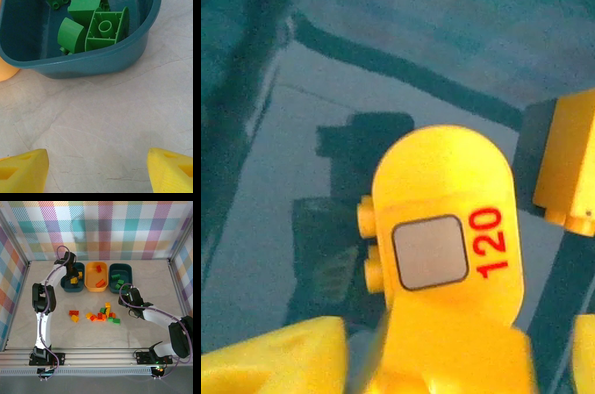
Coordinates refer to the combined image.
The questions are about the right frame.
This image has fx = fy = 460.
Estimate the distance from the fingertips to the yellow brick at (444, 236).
31 millimetres.

